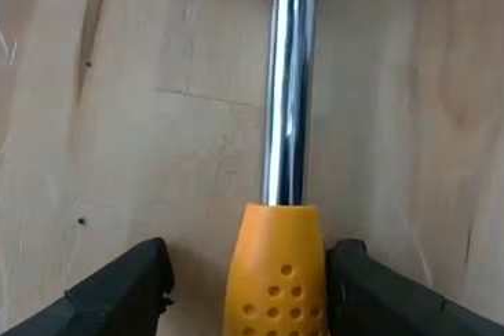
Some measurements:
How far is the hammer seen at (282, 263) from my fingertips in mm? -> 21
